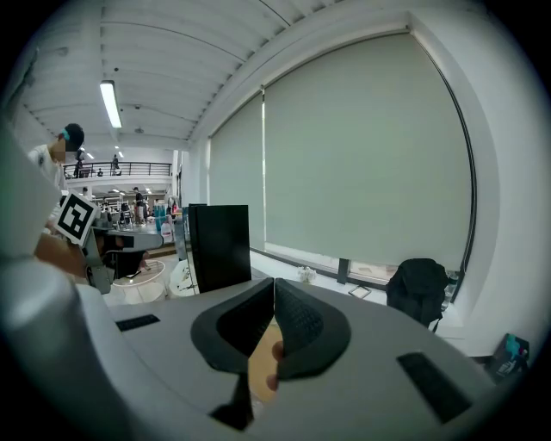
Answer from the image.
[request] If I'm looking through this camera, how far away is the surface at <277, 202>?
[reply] 127 centimetres
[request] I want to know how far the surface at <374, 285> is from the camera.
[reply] 79 centimetres
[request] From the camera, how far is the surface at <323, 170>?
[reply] 94 centimetres
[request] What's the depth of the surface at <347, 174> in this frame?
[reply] 82 centimetres
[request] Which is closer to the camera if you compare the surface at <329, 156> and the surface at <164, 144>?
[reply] the surface at <329, 156>
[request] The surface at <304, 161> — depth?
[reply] 104 centimetres
